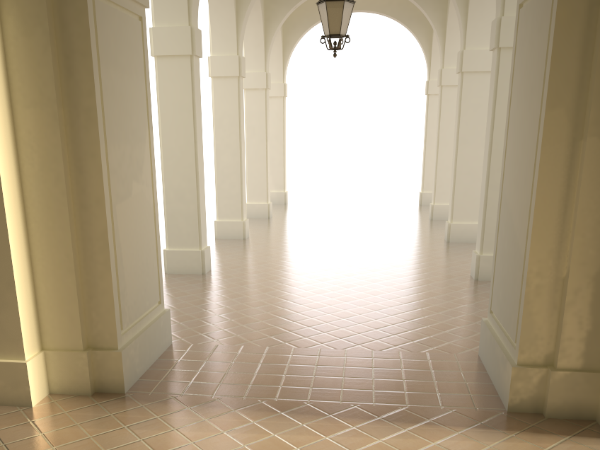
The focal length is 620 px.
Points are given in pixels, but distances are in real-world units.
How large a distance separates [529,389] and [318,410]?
6.03 ft

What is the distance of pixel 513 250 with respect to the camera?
5716 millimetres

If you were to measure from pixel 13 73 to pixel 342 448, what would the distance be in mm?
4053

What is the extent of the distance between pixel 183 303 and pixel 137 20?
4.01 meters

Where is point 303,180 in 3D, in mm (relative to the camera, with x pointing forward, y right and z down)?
(33641, 160, -2280)

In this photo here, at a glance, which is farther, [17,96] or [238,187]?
[238,187]

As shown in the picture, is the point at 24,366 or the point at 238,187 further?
the point at 238,187

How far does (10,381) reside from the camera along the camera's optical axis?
533cm

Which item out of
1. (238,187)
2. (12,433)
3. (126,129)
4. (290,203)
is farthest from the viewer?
(290,203)

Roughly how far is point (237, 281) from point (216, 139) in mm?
5096

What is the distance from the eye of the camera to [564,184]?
16.6 feet

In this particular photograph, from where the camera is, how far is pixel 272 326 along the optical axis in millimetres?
7805

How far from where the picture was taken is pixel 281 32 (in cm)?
2115

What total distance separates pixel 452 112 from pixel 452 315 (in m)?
10.3

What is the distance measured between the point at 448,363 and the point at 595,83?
9.97 ft

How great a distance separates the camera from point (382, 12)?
21123 mm

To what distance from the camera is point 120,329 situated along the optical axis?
5.73m

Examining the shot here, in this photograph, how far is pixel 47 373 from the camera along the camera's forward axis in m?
5.63

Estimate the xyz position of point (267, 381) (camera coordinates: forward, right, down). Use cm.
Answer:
(597, -32, 154)

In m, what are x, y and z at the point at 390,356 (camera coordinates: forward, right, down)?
(6.72, 1.00, 1.44)

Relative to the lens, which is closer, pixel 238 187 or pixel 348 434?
pixel 348 434

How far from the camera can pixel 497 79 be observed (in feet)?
32.9

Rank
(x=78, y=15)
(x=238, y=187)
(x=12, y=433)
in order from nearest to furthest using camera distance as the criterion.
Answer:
1. (x=12, y=433)
2. (x=78, y=15)
3. (x=238, y=187)
